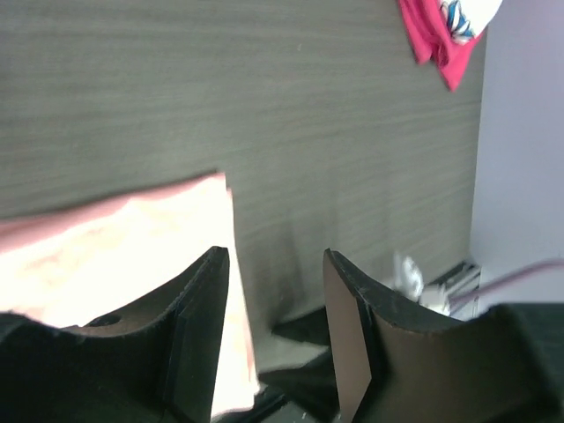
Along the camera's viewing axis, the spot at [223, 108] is 30.6 centimetres out.
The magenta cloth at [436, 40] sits 44.1 centimetres from the camera.
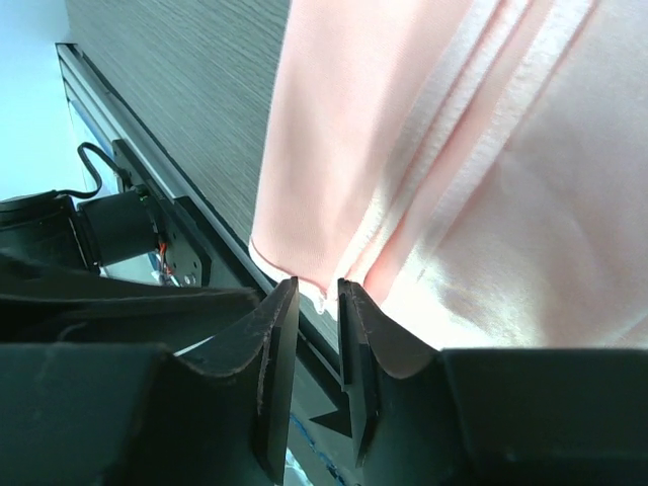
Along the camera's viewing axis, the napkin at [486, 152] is 12.1 centimetres out.
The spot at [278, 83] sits 15.8 centimetres from the camera.
